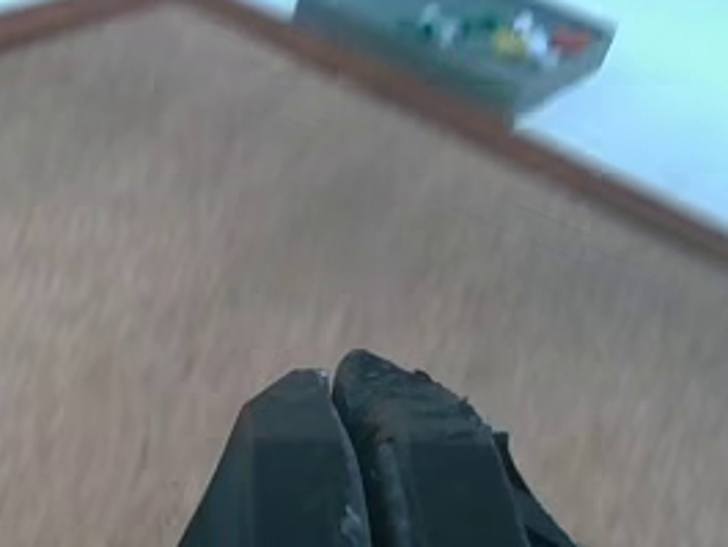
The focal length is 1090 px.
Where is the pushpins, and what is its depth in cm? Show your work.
Pixel: (487, 34)
Endpoints: (414, 16), (587, 49)
Apparent span = sqrt((587 - 414)^2 + (49 - 16)^2) = 176 px
Actual span: about 6.4 cm
Depth = focal length * actual span / apparent span = 1090 * 6.4 / 176 = 39.6 cm
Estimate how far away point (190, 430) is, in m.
0.188
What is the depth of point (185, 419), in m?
0.190
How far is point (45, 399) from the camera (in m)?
0.187
